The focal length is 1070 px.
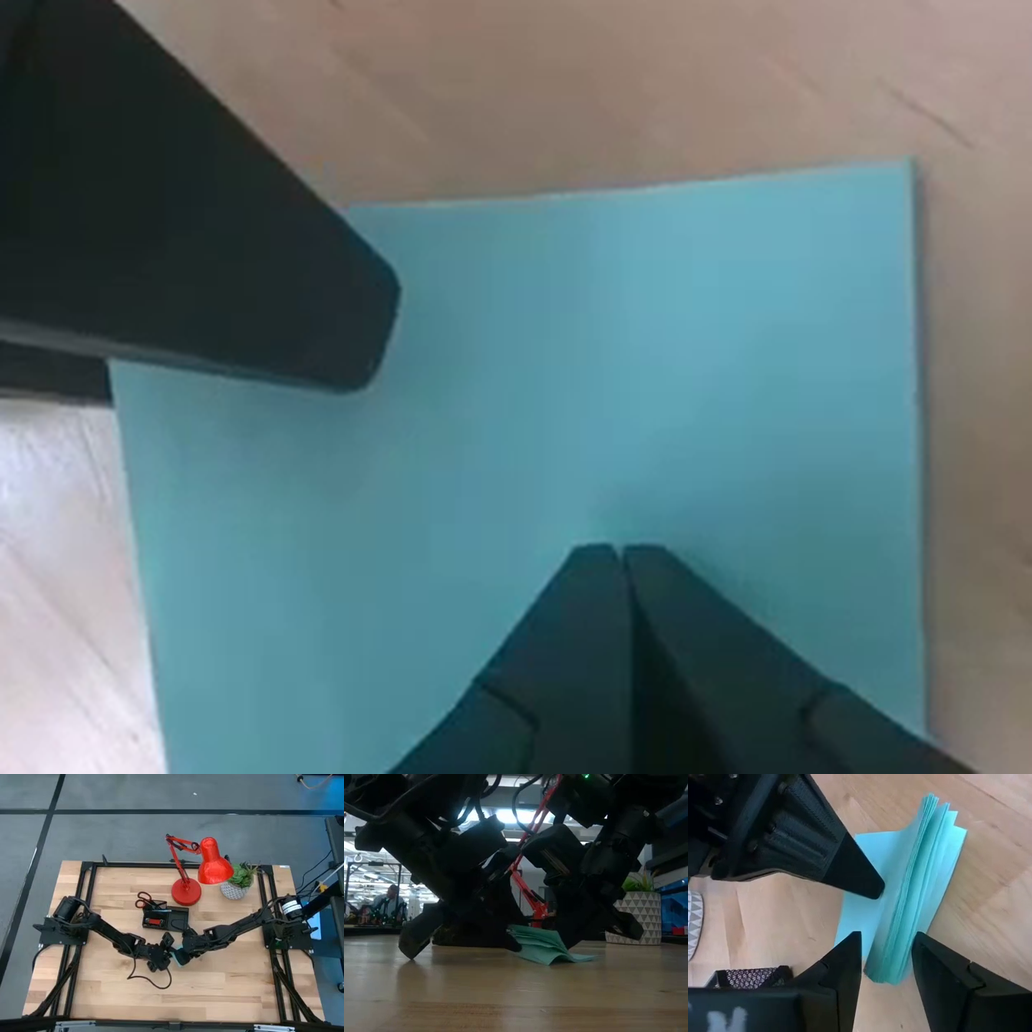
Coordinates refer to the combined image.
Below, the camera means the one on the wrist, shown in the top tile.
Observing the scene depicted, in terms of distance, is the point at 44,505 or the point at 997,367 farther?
the point at 44,505

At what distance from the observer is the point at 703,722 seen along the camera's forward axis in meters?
0.069

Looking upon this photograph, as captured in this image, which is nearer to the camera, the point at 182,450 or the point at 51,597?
the point at 182,450

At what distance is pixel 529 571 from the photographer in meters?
0.107

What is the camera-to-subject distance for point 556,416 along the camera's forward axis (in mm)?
104

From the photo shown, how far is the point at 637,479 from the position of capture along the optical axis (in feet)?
0.327

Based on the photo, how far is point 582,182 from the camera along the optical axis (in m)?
0.106

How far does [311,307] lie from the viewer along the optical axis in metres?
0.099

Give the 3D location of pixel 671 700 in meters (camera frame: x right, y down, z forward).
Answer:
(0.011, 0.023, 0.078)

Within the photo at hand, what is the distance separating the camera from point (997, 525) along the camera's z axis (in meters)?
0.088

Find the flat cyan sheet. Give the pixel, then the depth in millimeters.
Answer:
(614, 498), 101 millimeters

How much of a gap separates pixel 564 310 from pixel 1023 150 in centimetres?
4.1

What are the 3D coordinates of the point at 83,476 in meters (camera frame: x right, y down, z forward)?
(-0.059, 0.012, 0.148)

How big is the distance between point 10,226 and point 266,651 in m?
0.062

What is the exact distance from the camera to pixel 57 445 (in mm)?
150

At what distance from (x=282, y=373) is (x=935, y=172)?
0.195 ft

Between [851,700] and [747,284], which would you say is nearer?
[851,700]

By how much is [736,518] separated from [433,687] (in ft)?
0.129
